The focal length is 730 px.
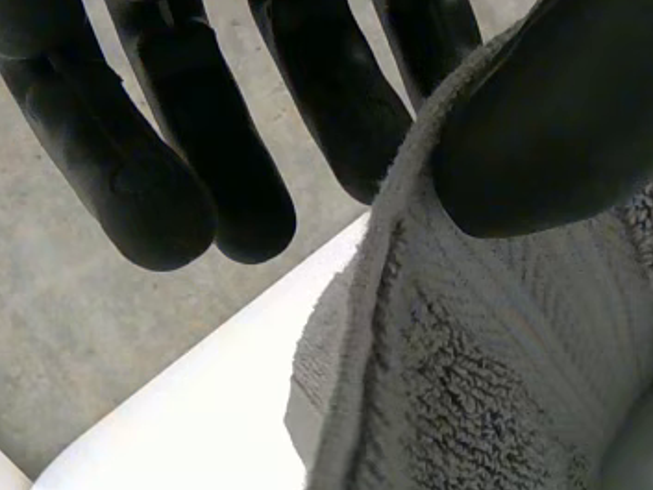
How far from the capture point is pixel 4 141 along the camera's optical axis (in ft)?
2.108

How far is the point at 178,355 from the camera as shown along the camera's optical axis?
692mm

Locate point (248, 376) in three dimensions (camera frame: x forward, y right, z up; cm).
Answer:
(54.3, -5.7, -9.8)

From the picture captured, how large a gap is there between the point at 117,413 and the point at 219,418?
0.195 metres

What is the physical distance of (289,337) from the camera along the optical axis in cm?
55.8

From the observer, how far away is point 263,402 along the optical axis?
0.487 meters

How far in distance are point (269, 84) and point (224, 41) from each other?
53mm

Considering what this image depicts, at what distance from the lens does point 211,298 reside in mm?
692

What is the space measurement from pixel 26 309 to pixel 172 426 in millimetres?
205

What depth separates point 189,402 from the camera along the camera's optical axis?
57.6 centimetres

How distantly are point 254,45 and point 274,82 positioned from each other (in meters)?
0.037

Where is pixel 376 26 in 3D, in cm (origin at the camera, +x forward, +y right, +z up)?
(68.2, 4.7, 20.3)

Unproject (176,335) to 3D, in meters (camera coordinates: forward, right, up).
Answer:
(0.690, -0.140, -0.086)

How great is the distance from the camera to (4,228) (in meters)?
0.652

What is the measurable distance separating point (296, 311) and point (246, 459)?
0.183m

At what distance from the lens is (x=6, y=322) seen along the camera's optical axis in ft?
2.174

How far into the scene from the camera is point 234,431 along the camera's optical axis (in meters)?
0.476
